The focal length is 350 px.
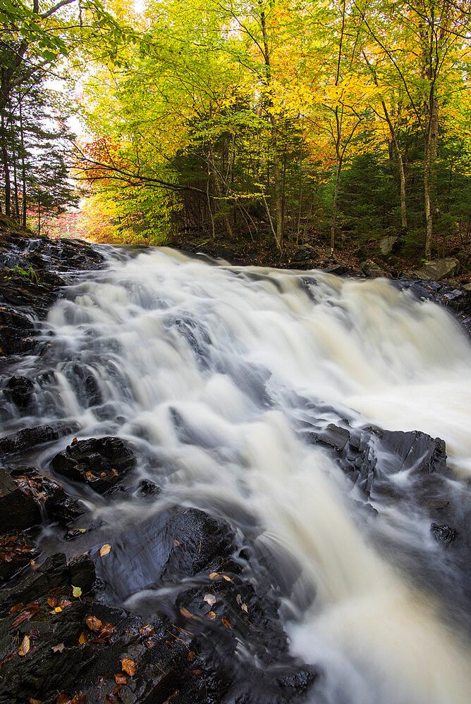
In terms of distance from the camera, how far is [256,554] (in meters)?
2.63

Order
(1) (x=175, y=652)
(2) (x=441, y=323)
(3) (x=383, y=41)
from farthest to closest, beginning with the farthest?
(3) (x=383, y=41)
(2) (x=441, y=323)
(1) (x=175, y=652)

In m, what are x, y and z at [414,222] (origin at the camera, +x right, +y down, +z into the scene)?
(5.70, -4.11, 11.07)

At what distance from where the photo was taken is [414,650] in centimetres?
220

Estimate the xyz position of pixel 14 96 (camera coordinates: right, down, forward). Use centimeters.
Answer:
(-562, -651, 885)

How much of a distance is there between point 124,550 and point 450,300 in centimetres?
880

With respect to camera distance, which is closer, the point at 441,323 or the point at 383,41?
the point at 441,323

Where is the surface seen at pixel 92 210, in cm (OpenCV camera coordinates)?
(-735, -724, 1784)

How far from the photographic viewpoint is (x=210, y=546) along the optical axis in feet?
8.21

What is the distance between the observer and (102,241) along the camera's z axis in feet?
68.8

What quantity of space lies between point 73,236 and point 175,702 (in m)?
30.1

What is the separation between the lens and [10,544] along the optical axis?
2.25 metres

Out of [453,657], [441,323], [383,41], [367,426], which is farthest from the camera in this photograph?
[383,41]

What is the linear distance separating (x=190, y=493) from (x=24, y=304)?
177 inches

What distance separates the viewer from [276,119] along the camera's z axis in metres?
9.59

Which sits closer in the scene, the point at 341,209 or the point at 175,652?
the point at 175,652

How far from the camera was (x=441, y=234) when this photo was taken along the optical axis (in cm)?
1102

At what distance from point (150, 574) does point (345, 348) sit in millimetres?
5471

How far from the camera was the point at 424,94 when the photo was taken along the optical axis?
9.50m

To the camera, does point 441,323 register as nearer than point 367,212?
Yes

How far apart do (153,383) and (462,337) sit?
22.9ft

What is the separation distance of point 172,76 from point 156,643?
10712 mm

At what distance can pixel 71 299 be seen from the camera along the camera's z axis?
246 inches
